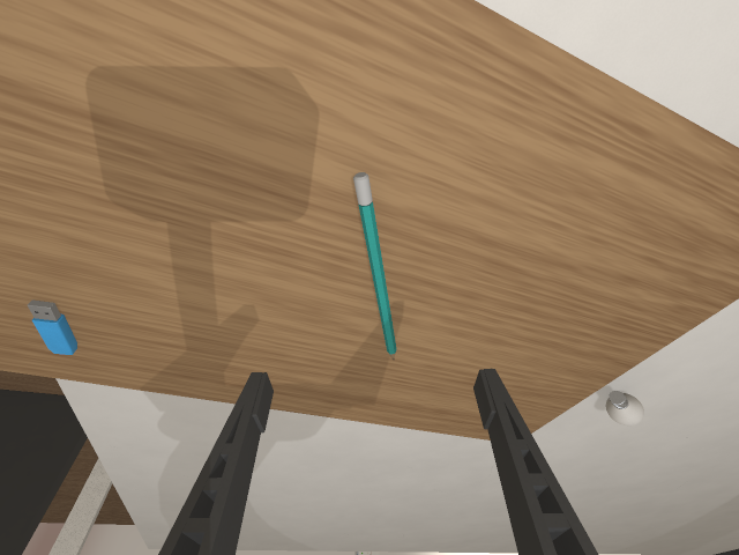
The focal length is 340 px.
**Question:** Tell me: the surface at (290, 483) or the surface at (604, 534), which is nearer the camera?
**Answer:** surface at (290, 483)

**Question:** Which one is farther, camera-wise: the pencil at (375, 257) or the surface at (521, 315)?
**Answer:** surface at (521, 315)

**Question:** How far does the camera sit from the bulb at (625, 408)? In meters, please. Digits only.
**Answer:** 0.291

**Question:** how far away is the USB stick at (53, 327) from the camera in this shot
In meters, please. Digits only.
**Answer:** 0.212

